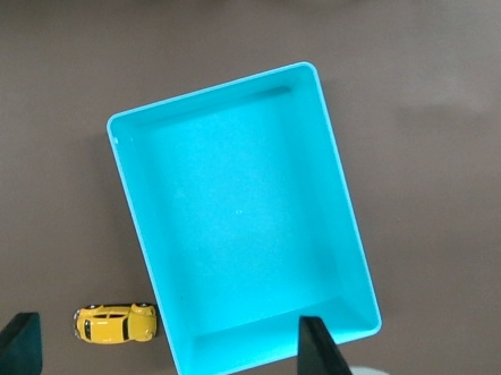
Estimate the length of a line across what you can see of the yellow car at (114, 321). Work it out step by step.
True span ≈ 4.7 cm
Opposite edges: (114, 305), (116, 342)
Span in the image = √((116 - 114)² + (342 - 305)²) = 37 px
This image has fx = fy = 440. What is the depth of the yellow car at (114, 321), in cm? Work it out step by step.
Distance = focal length × true span / span in the image = 440 × 4.7 / 37 = 55.9 cm
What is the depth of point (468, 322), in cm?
59.7
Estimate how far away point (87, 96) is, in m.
0.59
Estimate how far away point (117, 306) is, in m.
0.59
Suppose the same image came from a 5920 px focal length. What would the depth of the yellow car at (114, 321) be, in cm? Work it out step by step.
Distance = focal length × true span / span in the image = 5920 × 4.7 / 37 = 752.0 cm
